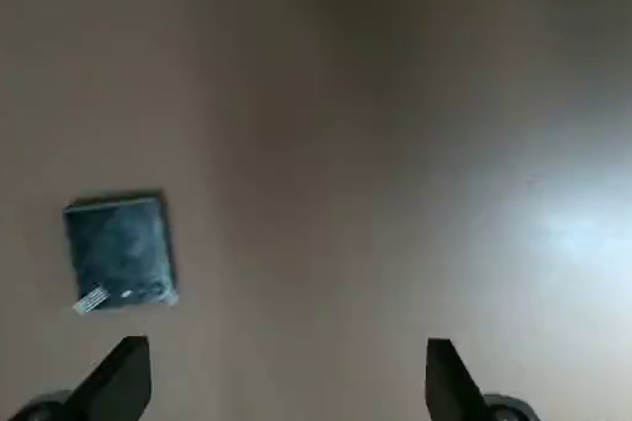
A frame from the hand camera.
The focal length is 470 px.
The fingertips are 9 inches off the tabletop.
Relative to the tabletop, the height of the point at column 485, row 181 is 0 inches.
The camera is 15 inches above the tabletop.
